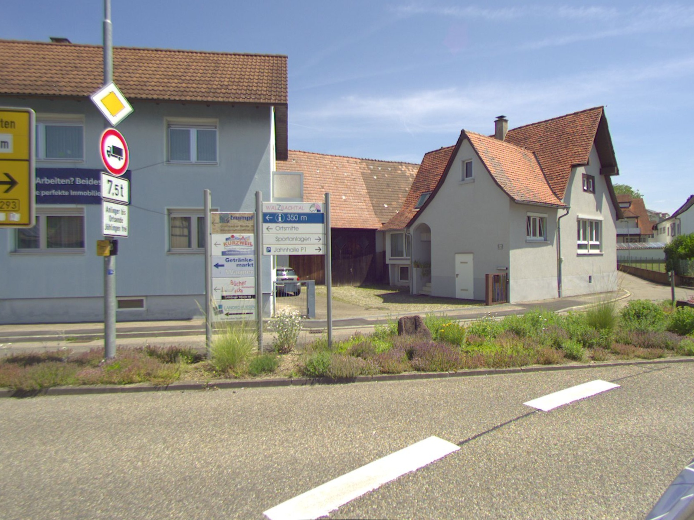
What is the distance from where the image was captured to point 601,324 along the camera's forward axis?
282 inches

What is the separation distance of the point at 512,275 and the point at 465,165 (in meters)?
5.33

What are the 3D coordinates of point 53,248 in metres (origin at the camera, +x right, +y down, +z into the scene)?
(-8.68, -0.34, 12.86)

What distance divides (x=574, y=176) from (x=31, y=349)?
21.9 meters

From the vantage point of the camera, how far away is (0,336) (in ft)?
34.9

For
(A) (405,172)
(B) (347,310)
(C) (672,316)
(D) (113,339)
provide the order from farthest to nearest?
(A) (405,172), (B) (347,310), (D) (113,339), (C) (672,316)

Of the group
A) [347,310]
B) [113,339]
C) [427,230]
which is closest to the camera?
[113,339]

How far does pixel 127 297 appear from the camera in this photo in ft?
42.3

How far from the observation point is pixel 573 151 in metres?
20.8

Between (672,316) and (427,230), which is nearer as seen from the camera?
(672,316)

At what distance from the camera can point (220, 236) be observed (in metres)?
6.15

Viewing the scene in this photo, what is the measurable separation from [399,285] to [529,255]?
32.4 feet

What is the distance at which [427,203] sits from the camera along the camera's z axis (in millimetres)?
21071

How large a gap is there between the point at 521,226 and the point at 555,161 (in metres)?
5.77

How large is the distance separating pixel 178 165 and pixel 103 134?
7.68 metres

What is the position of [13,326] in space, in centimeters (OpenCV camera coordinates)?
(-919, 175, 1200)

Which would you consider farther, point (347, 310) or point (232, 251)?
point (347, 310)

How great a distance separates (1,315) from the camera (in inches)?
489

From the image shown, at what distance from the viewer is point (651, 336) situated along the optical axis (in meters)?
6.88

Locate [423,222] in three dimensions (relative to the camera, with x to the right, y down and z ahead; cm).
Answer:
(392, -188, 2202)

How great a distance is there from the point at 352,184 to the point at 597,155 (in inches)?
592

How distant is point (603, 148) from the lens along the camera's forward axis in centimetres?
2238

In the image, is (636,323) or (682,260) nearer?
(636,323)
